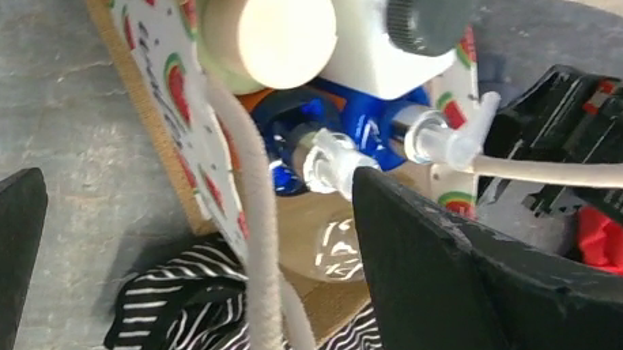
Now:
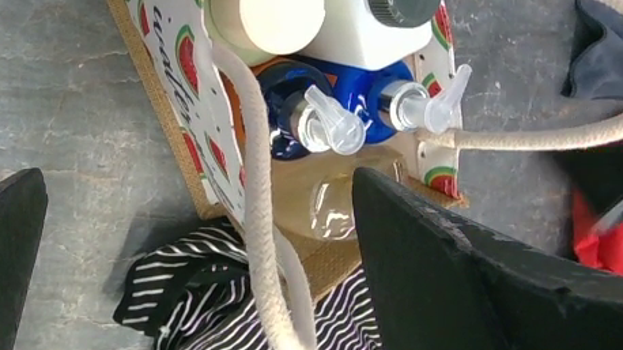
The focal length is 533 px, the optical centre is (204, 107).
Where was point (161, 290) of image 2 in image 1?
[154, 318]
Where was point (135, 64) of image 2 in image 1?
[121, 75]
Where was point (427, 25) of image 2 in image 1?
[452, 51]
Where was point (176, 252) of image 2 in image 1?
[168, 276]
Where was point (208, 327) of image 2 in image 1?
[204, 347]
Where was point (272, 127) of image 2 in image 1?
[274, 160]
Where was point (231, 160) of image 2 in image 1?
[229, 201]
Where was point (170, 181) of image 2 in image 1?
[161, 197]
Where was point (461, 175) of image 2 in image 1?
hidden
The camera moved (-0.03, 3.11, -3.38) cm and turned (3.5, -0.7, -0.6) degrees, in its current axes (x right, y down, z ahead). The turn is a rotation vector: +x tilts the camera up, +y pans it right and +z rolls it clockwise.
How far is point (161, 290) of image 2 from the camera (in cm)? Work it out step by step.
Same point in image 1: (154, 318)
Lens distortion: small
With the camera's turn undone = (154, 318) rotated by (-3.5, 0.7, 0.6) degrees = (157, 356)
Shift in y = 356 - 290 = 66 px
Pixels from centre = 356 - 107 = 249 px
Depth = (focal length · move down - pixels from centre · move ahead) / shift = (533 · 3.11 - 249 · (-3.38)) / 66 = (1657.63 - (-841.62)) / 66 = 2499.25 / 66 = 37.9 cm
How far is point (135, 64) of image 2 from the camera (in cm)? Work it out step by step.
Same point in image 1: (121, 75)
Lens distortion: small
With the camera's turn undone = (121, 75) rotated by (-3.5, 0.7, 0.6) degrees = (128, 107)
Shift in y = 107 - 64 = 43 px
Pixels from centre = 107 - 107 = 0 px
Depth = (focal length · move down - pixels from centre · move ahead) / shift = (533 · 3.11 - 0 · (-3.38)) / 43 = (1657.63 - 0) / 43 = 1657.63 / 43 = 38.5 cm
